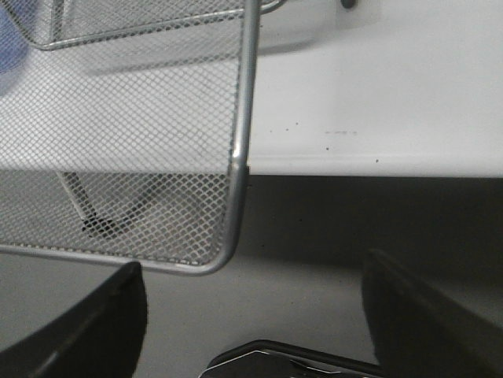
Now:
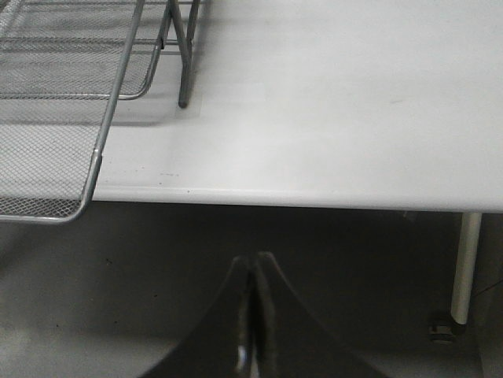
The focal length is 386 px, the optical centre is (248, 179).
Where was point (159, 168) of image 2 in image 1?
[322, 123]
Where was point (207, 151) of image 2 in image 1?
[403, 84]
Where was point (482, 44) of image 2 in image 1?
out of view
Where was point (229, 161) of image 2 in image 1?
[450, 97]
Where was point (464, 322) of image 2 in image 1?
out of view
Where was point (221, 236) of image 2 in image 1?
hidden
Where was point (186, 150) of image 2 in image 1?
[365, 85]
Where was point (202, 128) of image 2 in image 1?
[389, 42]
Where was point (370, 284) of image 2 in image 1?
out of view
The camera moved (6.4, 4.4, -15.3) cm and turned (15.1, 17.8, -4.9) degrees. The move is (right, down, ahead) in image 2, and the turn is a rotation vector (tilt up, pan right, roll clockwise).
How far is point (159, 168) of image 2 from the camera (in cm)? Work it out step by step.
Match in image 1: (322, 123)
Lens distortion: small
With the camera's turn undone = (322, 123) rotated by (-15.1, -17.8, 4.9) degrees = (200, 227)
Shift in y = 227 - 168 = 59 px
Pixels from centre = 227 - 179 = 48 px
Depth = (focal length * move down - pixels from centre * move ahead) / shift = (386 * 4.4 - 48 * (-15.3)) / 59 = (1698.4 - (-734.4)) / 59 = 2432.8 / 59 = 41.2 cm
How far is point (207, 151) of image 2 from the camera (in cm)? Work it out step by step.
Match in image 1: (403, 84)
Lens distortion: small
With the camera's turn undone = (403, 84) rotated by (-15.1, -17.8, 4.9) degrees = (276, 199)
Shift in x = 276 - 207 = 69 px
Pixels from centre = 276 - 248 = 28 px
Depth = (focal length * move right - pixels from centre * move ahead) / shift = (386 * 6.4 - 28 * (-15.3)) / 69 = (2470.4 - (-428.4)) / 69 = 2898.8 / 69 = 42.0 cm
